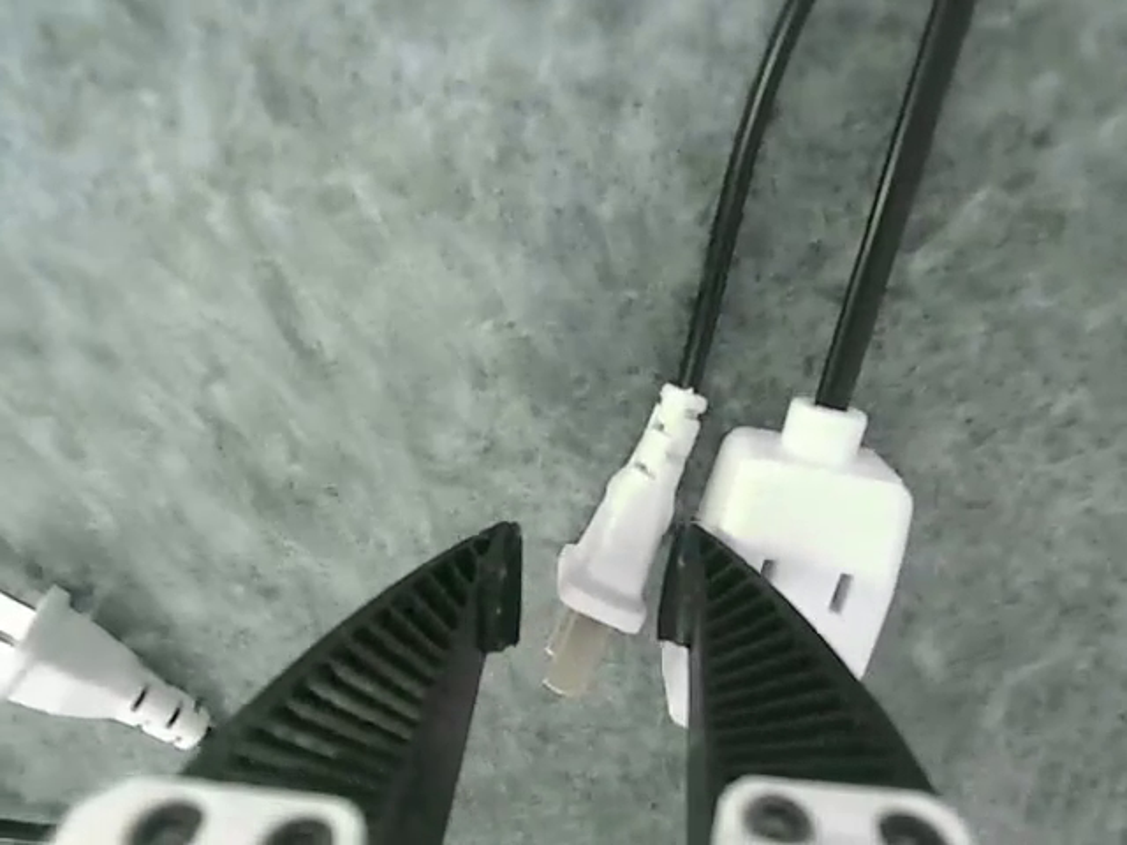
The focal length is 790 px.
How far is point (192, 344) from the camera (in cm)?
13.4
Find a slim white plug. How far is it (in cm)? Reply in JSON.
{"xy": [604, 567], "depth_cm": 12.9}
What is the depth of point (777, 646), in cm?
9.7
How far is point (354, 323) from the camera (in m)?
0.13
